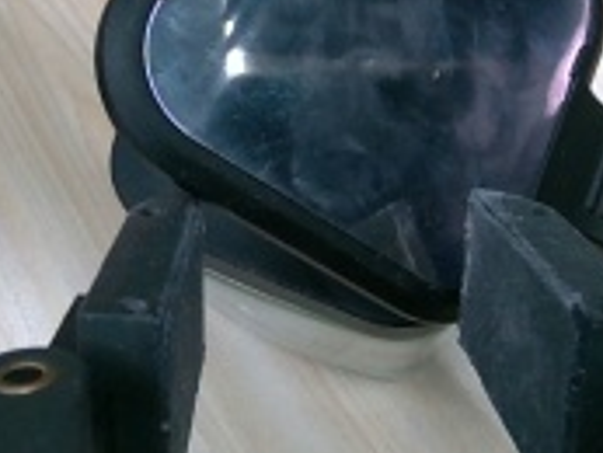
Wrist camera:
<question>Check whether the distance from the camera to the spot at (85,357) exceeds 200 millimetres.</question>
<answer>no</answer>
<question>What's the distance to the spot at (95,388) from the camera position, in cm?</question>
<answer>7.2 centimetres</answer>
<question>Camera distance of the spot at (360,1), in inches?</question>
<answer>5.4 inches</answer>
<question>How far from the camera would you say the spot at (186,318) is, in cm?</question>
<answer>8.2 centimetres</answer>
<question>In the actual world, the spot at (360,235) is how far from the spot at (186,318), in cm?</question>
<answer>5.7 centimetres</answer>
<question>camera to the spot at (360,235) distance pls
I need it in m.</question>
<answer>0.134 metres</answer>
